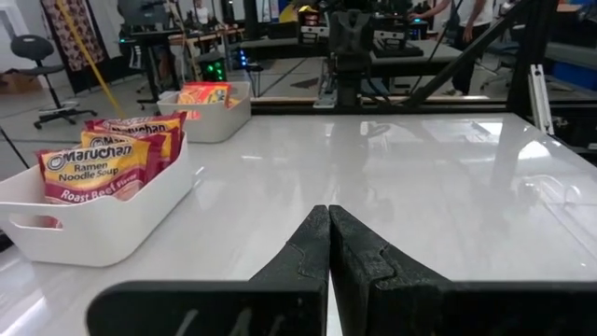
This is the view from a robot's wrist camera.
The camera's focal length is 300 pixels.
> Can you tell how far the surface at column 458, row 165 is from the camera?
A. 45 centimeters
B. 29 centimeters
A
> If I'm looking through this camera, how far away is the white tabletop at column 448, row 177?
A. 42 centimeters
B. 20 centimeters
A
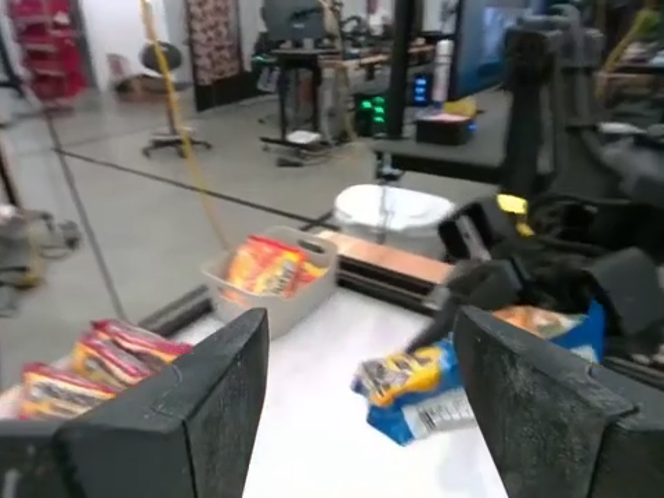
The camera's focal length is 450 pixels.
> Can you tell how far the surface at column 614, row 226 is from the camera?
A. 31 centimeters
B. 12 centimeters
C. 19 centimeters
A
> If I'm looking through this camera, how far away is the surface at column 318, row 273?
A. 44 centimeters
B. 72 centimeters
B
